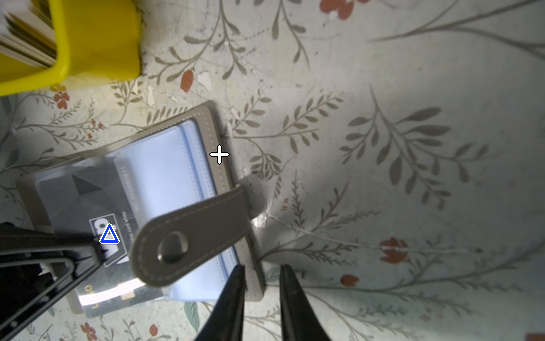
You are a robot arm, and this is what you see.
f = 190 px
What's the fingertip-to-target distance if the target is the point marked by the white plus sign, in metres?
0.060
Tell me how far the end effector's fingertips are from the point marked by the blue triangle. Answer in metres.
0.099
